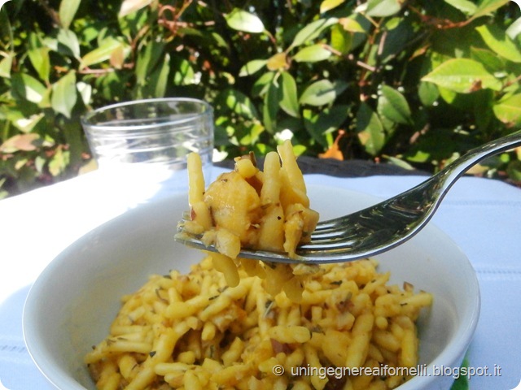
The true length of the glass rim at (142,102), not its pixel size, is 8.5 cm.
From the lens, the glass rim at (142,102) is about 49.6 cm away.
